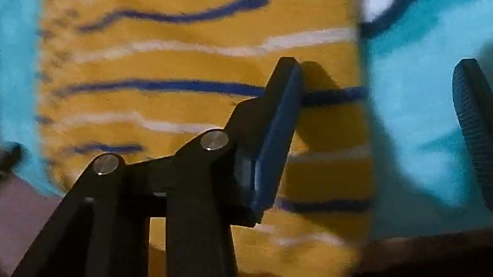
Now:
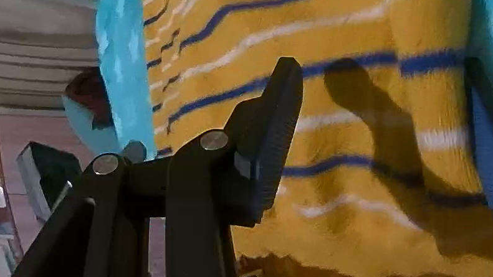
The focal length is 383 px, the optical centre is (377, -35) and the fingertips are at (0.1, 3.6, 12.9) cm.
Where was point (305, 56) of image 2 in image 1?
[180, 72]
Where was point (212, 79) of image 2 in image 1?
[99, 68]
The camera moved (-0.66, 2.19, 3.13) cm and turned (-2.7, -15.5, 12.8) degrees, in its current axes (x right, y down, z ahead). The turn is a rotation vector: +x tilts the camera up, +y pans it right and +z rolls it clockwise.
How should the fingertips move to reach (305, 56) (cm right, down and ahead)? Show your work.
In image 1: (180, 72)
Lens distortion: too large to triangulate
Depth by eye: about 15.5 cm
Right of the camera = (x - centre x) * depth / focal length = (305 - 377) * 15.5 / 383 = -2.9 cm
Down from the camera = (y - centre y) * depth / focal length = (56 - (-35)) * 15.5 / 383 = 3.7 cm
Offset = (right, down, depth) - fingertips = (-2.9, 3.7, 15.5) - (0.1, 3.6, 12.9) = (-3.0, 0.1, 2.6) cm
Would the fingertips close on that exact spot? no
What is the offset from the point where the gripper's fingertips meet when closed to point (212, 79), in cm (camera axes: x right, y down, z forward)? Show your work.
In image 1: (99, 68)
Lens distortion: too large to triangulate
Depth by eye: about 19.9 cm
Right of the camera: about -9.5 cm
Down from the camera: about 6.5 cm
Offset = (right, down, depth) - fingertips = (-9.5, 6.5, 19.9) - (0.1, 3.6, 12.9) = (-9.6, 2.9, 7.0) cm
Would the fingertips close on that exact spot? no
